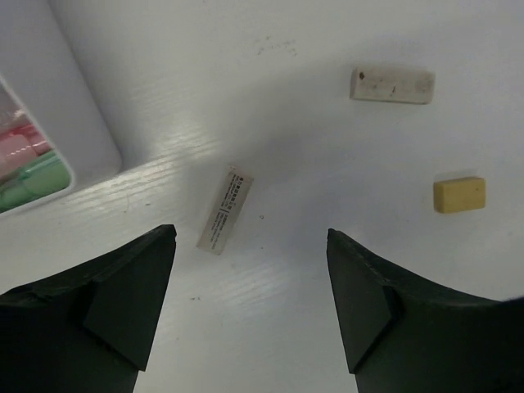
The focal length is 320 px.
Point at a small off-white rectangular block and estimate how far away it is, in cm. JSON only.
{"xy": [373, 83], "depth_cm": 20.8}
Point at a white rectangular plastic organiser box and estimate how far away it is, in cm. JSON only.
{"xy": [59, 151], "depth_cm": 13.3}
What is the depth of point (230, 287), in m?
0.234
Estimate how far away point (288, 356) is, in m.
0.250
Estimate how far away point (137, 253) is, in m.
0.108
